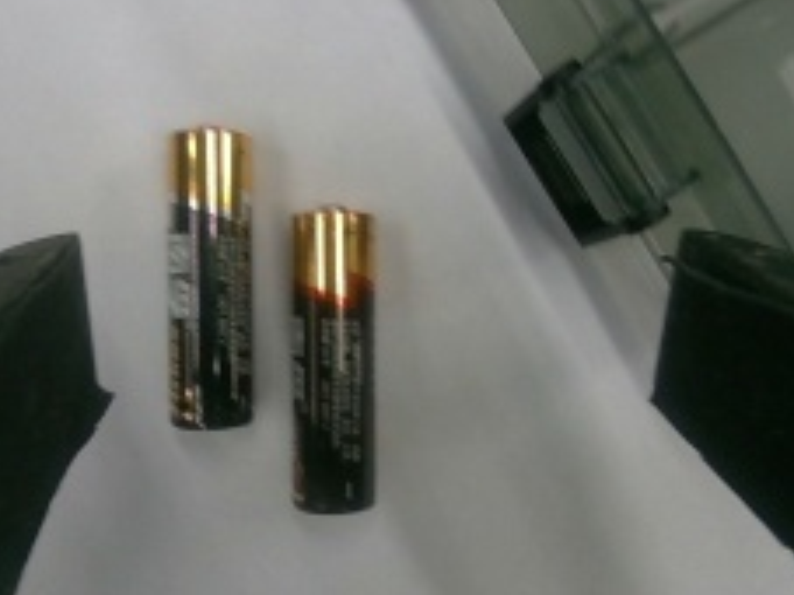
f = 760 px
**Question:** Work out how long the battery at (x=330, y=232) is. Answer in m.
**Answer:** 0.049 meters

**Question:** how wide the battery at (x=330, y=232) is? Answer in m.
**Answer:** 0.013 meters

**Question:** Could you estimate how far the battery at (x=330, y=232) is from the camera? Answer in m.
**Answer:** 0.122 meters

